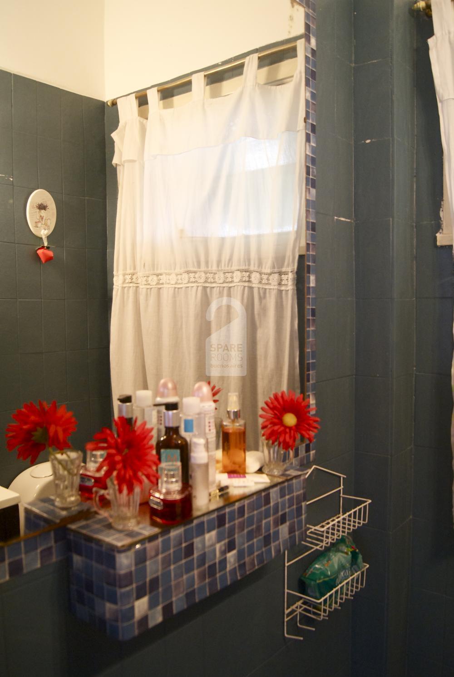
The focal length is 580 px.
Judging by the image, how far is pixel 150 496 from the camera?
111 centimetres

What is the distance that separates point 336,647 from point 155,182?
1552mm

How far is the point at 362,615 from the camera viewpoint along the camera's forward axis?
1896mm

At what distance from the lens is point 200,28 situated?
4.37 feet

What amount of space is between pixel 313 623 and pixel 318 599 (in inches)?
8.0

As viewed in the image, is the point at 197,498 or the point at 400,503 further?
the point at 400,503

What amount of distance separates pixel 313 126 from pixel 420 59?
535 millimetres

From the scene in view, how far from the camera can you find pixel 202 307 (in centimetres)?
137

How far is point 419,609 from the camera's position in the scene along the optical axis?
1.93 m

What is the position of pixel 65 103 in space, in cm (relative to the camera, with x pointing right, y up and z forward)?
(-28, 41, 101)

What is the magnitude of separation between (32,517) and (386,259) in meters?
1.27

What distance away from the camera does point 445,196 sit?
1.85m

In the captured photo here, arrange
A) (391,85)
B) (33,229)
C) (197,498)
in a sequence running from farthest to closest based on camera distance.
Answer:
(391,85) > (197,498) > (33,229)

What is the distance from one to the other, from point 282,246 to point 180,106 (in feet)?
1.45

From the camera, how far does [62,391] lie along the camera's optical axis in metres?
1.05

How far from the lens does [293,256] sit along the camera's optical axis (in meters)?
1.57

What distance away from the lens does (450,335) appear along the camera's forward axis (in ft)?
6.10

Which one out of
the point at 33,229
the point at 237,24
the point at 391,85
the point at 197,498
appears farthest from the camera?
the point at 391,85

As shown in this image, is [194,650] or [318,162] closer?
[194,650]

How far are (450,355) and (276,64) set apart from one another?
104 centimetres

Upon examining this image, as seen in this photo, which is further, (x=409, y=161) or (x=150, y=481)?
(x=409, y=161)

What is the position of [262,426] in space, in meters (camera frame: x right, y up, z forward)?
(0.09, -0.22, 1.44)

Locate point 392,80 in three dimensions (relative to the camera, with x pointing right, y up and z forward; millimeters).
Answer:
(501, 781, 1743)
